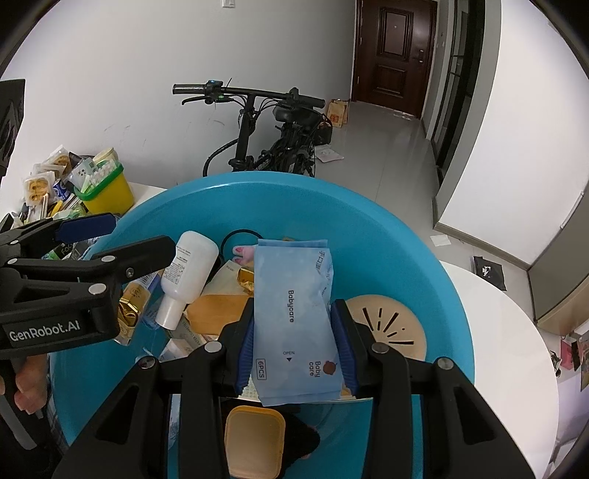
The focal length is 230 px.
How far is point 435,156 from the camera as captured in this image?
195.0 centimetres

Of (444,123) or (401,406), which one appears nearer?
(401,406)

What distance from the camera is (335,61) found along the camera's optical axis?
2.018 m

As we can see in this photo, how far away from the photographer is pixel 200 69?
69.3 centimetres

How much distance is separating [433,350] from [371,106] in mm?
3937

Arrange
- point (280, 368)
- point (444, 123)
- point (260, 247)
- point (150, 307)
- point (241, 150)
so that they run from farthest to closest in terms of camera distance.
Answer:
point (444, 123)
point (241, 150)
point (150, 307)
point (260, 247)
point (280, 368)

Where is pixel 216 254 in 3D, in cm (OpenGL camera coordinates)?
(-6.7, -0.7, -19.1)

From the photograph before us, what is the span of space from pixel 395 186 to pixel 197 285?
1.761 meters

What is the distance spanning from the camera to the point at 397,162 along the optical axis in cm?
185.4

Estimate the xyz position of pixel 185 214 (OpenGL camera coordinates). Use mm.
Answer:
(-116, 34, -222)

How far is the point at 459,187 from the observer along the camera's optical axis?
103.8cm

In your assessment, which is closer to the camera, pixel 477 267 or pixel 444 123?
pixel 477 267

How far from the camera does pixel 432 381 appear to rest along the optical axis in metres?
0.059

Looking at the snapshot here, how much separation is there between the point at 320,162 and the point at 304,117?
812 millimetres

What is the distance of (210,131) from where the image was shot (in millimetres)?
933

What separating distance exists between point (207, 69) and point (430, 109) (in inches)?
110.93

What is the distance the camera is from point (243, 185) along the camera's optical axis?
0.744 feet
